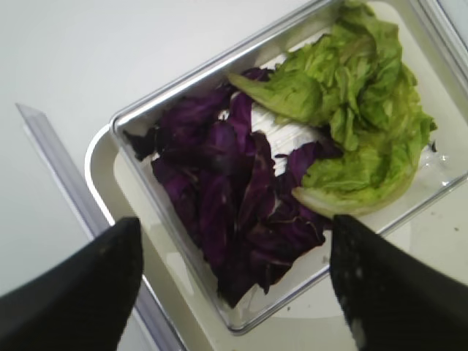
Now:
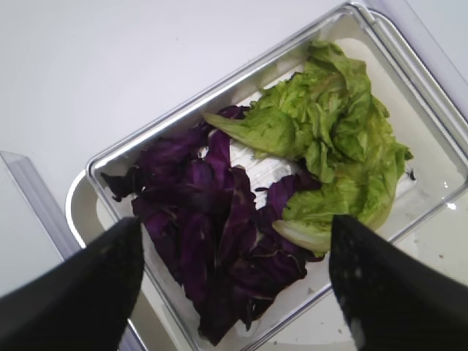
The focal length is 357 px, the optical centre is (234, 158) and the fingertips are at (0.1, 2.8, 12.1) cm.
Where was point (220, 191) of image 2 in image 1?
[241, 155]
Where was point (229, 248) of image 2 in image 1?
[249, 212]
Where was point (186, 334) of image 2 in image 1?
[206, 295]
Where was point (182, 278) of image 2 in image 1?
[200, 241]
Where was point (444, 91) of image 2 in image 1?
out of view
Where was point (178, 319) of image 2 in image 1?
[198, 280]
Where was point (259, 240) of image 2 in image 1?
[277, 207]
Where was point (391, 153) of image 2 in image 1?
[417, 122]
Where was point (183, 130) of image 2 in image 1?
[206, 90]
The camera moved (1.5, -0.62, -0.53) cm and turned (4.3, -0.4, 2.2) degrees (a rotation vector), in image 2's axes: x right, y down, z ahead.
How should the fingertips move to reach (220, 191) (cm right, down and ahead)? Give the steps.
In image 1: (241, 155)
Lens distortion: small
With the camera's turn undone = (241, 155) rotated by (-4.3, 0.4, -2.2) degrees = (244, 182)
Disparity in x = 244 − 220 = 24 px
Pixels from centre = 244 − 234 = 10 px
Depth = (focal length × move right − pixels from centre × move ahead) ÷ disparity = (357 × 1.5 − 10 × (-0.53)) ÷ 24 = (535.5 − (-5.3)) ÷ 24 = 540.8 ÷ 24 = 22.5 cm
Right of the camera = (x − centre x) × depth ÷ focal length = (220 − 234) × 22.5 ÷ 357 = -0.9 cm
Down from the camera = (y − centre y) × depth ÷ focal length = (191 − 158) × 22.5 ÷ 357 = 2.1 cm
From the fingertips = (right, down, depth) − fingertips = (-0.9, 2.1, 22.5) − (0.1, 2.8, 12.1) = (-1.0, -0.7, 10.4) cm
Would closing now pinch that exact spot? no
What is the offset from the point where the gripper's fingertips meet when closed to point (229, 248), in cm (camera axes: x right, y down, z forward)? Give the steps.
In image 1: (249, 212)
Lens distortion: small
With the camera's turn undone = (249, 212) rotated by (-4.3, 0.4, -2.2) degrees = (254, 239)
Disparity in x = 254 − 229 = 25 px
Pixels from centre = 254 − 234 = 20 px
Depth = (focal length × move right − pixels from centre × move ahead) ÷ disparity = (357 × 1.5 − 20 × (-0.53)) ÷ 25 = (535.5 − (-10.6)) ÷ 25 = 546.1 ÷ 25 = 21.8 cm
Right of the camera = (x − centre x) × depth ÷ focal length = (229 − 234) × 21.8 ÷ 357 = -0.3 cm
Down from the camera = (y − centre y) × depth ÷ focal length = (248 − 158) × 21.8 ÷ 357 = 5.5 cm
From the fingertips = (right, down, depth) − fingertips = (-0.3, 5.5, 21.8) − (0.1, 2.8, 12.1) = (-0.4, 2.7, 9.7) cm
Would closing now pinch that exact spot? no
